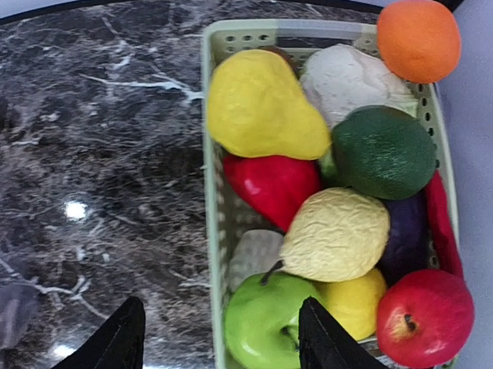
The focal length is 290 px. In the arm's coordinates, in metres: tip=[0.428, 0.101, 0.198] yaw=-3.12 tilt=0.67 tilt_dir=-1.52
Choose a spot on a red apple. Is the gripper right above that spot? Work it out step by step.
Red apple: at (427, 313)
Spot straight below the gripper: (225, 270)
Error right in the image ~ 0.132 m
Error up in the image ~ -0.034 m
Image right, in the arm's axes = (cos(yaw), sin(yaw)) = (cos(-3.12), sin(-3.12)) = (-1.000, -0.022)
Image up, in the arm's axes = (-sin(yaw), cos(yaw)) = (0.022, -1.000)
Move = error right * image right + error up * image up = 0.132 * (-1.000, -0.022) + (-0.034) * (0.022, -1.000) = (-0.133, 0.031) m
New position = tip + move = (0.428, 0.101) + (-0.133, 0.031) = (0.295, 0.132) m
Length of the move = sqrt((-0.133)**2 + 0.031**2) = 0.137 m
Lined up (within 0.02 m)? 0.137 >= 0.02, so no
